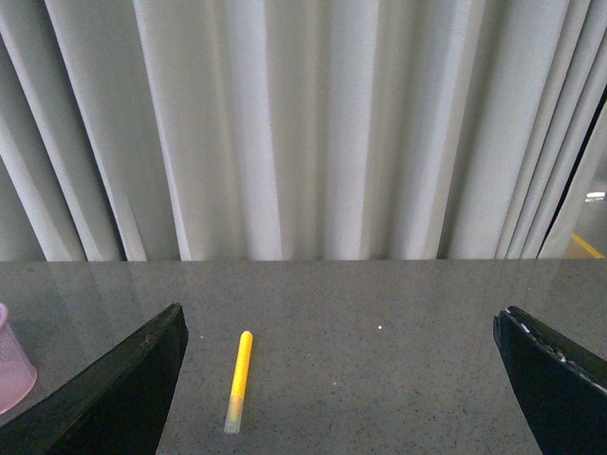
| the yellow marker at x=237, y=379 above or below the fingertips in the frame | Below. |
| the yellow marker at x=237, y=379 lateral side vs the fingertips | Left. |
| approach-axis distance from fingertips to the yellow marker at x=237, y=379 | 0.214 meters. |
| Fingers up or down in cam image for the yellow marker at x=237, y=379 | Down. |
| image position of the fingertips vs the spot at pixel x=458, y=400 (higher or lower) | Higher. |
